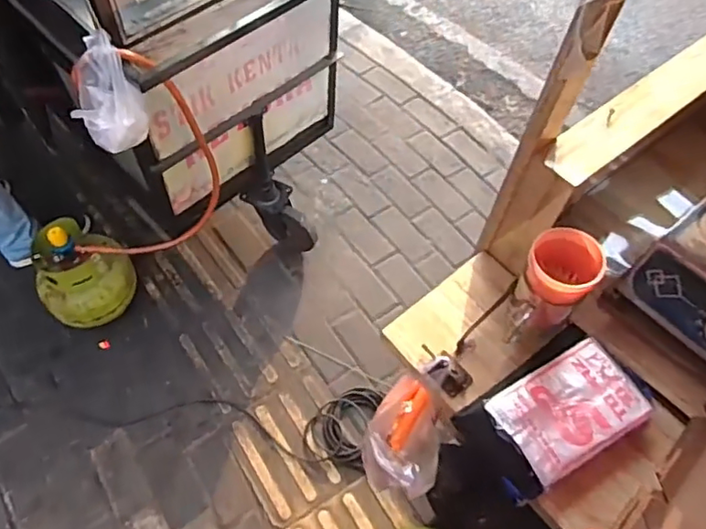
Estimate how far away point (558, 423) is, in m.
0.649
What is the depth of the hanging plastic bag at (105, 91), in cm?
105.4
